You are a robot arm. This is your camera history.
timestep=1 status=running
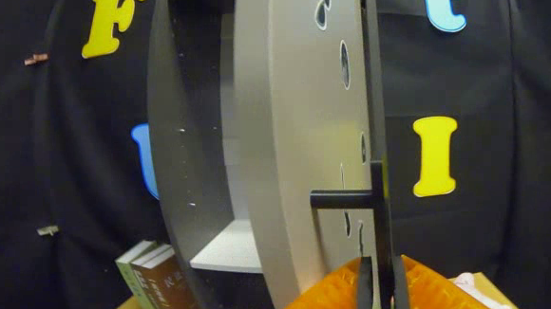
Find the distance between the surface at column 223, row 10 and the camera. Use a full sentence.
The distance from the camera to the surface at column 223, row 10 comes out to 27.4in.
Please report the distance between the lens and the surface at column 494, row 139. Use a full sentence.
The z-distance from the camera to the surface at column 494, row 139 is 35.3in.
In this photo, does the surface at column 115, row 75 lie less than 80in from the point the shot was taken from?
yes
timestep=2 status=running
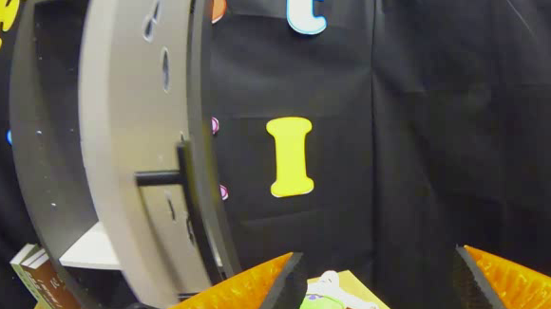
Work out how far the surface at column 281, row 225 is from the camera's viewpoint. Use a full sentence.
Measured from the camera, the surface at column 281, row 225 is 41.6in away.
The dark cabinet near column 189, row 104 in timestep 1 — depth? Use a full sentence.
The depth of the dark cabinet near column 189, row 104 in timestep 1 is 24.5in.
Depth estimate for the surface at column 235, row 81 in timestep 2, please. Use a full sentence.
The depth at the surface at column 235, row 81 in timestep 2 is 38.7in.
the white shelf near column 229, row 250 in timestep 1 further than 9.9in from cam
yes
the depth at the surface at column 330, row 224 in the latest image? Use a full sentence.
The distance from the camera to the surface at column 330, row 224 in the latest image is 43.4in.
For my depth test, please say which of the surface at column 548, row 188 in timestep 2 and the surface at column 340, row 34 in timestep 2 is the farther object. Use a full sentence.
Of the surface at column 548, row 188 in timestep 2 and the surface at column 340, row 34 in timestep 2, the more distant from the viewpoint is the surface at column 340, row 34 in timestep 2.
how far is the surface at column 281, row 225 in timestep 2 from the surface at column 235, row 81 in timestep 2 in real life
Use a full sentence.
The actual distance between the surface at column 235, row 81 in timestep 2 and the surface at column 281, row 225 in timestep 2 is close to 22.2in.
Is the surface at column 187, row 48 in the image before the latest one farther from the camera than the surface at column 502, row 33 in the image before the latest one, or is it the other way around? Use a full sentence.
Seen from the camera, of the surface at column 187, row 48 in the image before the latest one and the surface at column 502, row 33 in the image before the latest one the further one is the surface at column 502, row 33 in the image before the latest one.
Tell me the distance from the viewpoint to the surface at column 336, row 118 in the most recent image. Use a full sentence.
Measured from the camera, the surface at column 336, row 118 in the most recent image is 42.0in away.
